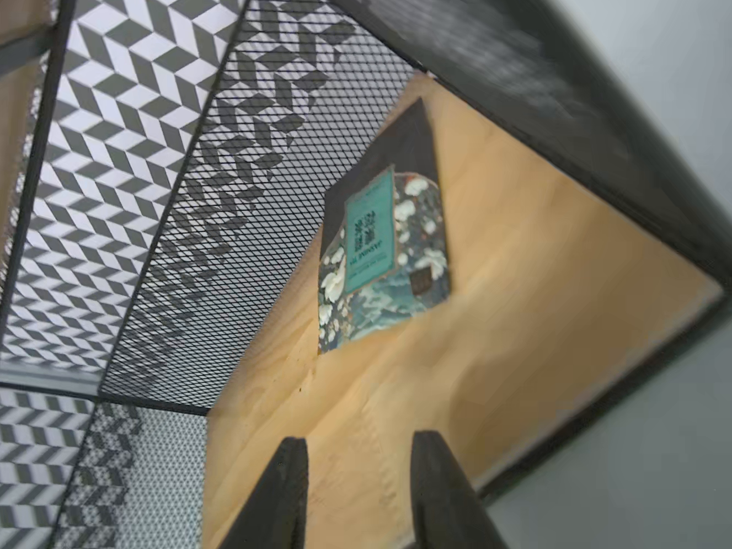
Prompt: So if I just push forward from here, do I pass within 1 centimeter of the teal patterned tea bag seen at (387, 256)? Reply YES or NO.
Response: NO

